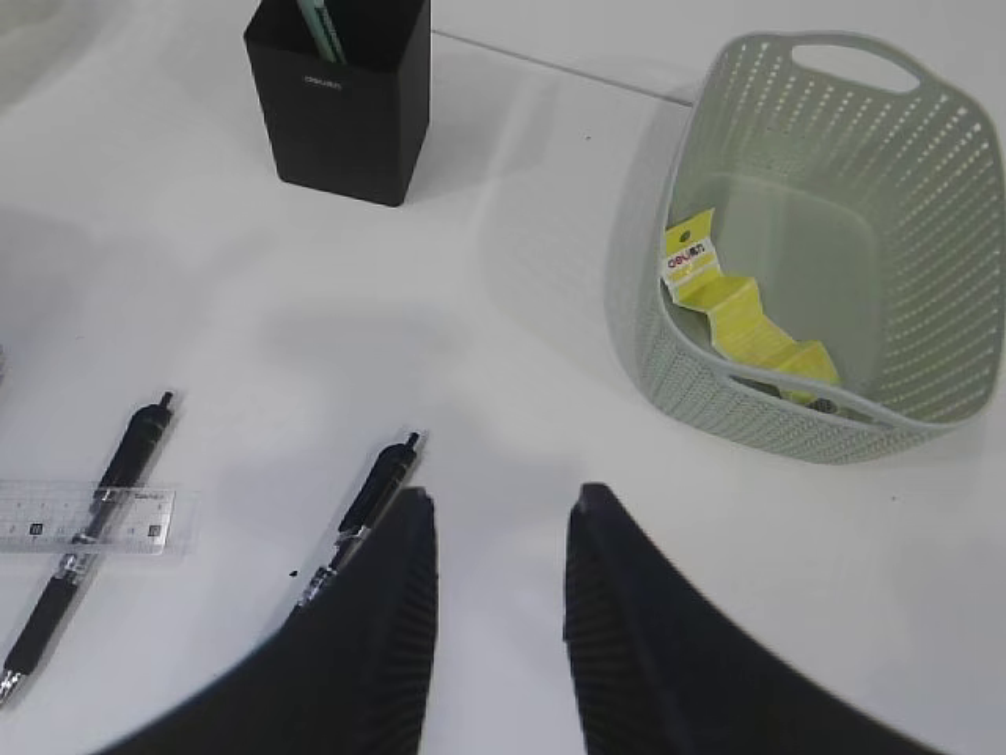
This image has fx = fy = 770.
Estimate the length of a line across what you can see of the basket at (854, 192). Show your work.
Actual size ~ 21.6 cm
Edge pixels: (789, 454), (888, 48)
Size in the image = sqrt((888 - 789)**2 + (454 - 48)**2) = 418 px
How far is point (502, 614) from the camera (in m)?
0.350
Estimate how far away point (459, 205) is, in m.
0.455
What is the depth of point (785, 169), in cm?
46.9
